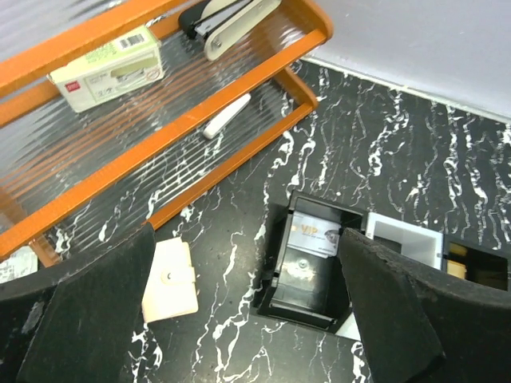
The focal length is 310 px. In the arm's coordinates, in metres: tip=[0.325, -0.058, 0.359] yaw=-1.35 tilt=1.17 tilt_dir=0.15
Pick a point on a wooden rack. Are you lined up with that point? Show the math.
Wooden rack: pixel (200, 114)
Spot straight below the gripper: (210, 270)
Error right in the picture ≈ -0.028 m
Error up in the picture ≈ 0.170 m
Picture right, in the arm's axes = (cos(yaw), sin(yaw)) = (cos(-1.35), sin(-1.35)) = (0.219, -0.976)
Picture up, in the arm's axes = (-sin(yaw), cos(yaw)) = (0.976, 0.219)
Move = error right * picture right + error up * picture up = -0.028 * (0.219, -0.976) + 0.170 * (0.976, 0.219) = (0.160, 0.065) m
Goal = tip + move = (0.325, -0.058) + (0.160, 0.065) = (0.485, 0.007) m
Distance to move = sqrt(0.160^2 + 0.065^2) = 0.173 m
Lined up (within 0.02 m)? 0.173 >= 0.02, so no
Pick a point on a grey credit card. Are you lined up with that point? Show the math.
Grey credit card: pixel (314, 234)
Spot straight below the gripper: (210, 270)
Error right in the picture ≈ 0.163 m
Error up in the picture ≈ 0.059 m
Picture right, in the arm's axes = (cos(yaw), sin(yaw)) = (cos(-1.35), sin(-1.35)) = (0.219, -0.976)
Picture up, in the arm's axes = (-sin(yaw), cos(yaw)) = (0.976, 0.219)
Move = error right * picture right + error up * picture up = 0.163 * (0.219, -0.976) + 0.059 * (0.976, 0.219) = (0.093, -0.146) m
Goal = tip + move = (0.325, -0.058) + (0.093, -0.146) = (0.418, -0.204) m
Distance to move = sqrt(0.093^2 + (-0.146)^2) = 0.173 m
Lined up (within 0.02 m)? 0.173 >= 0.02, so no
